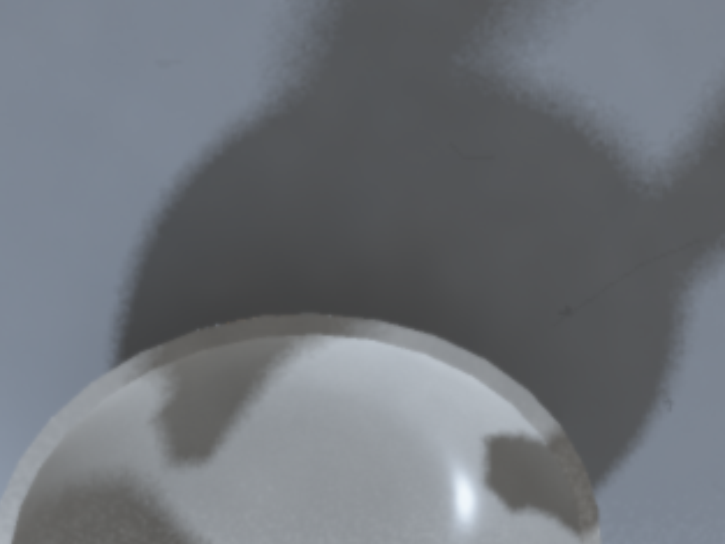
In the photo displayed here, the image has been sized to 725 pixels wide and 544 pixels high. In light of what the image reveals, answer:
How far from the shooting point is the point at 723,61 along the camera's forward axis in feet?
0.392

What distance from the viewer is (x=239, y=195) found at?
0.114 m

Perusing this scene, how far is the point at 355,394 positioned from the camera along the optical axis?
0.412 feet

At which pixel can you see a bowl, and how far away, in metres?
(297, 542), 0.136 metres

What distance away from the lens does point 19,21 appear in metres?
0.100

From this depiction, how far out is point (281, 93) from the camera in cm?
11.0

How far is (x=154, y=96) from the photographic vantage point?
0.107 m

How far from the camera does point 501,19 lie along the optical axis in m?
0.111

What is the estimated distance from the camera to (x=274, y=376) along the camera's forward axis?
121 millimetres
